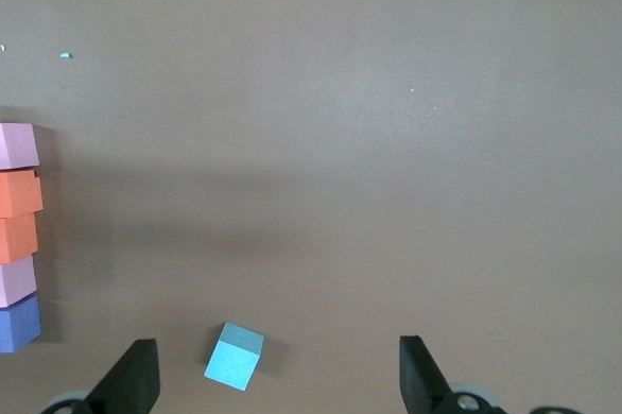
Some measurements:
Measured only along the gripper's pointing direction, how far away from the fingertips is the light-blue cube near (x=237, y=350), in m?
Roughly 0.379 m ahead of the tips.

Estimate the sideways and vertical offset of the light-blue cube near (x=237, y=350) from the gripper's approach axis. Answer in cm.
Move 8.1 cm to the left and 20.3 cm down.

